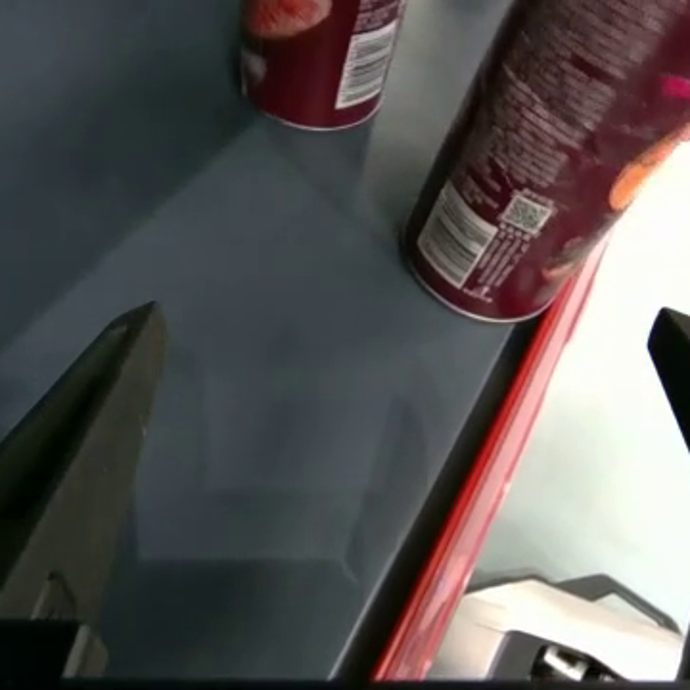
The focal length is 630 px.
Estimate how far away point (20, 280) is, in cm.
20.8
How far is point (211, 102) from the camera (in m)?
0.27
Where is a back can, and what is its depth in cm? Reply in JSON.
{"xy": [319, 56], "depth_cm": 23.6}
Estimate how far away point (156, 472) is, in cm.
18.6
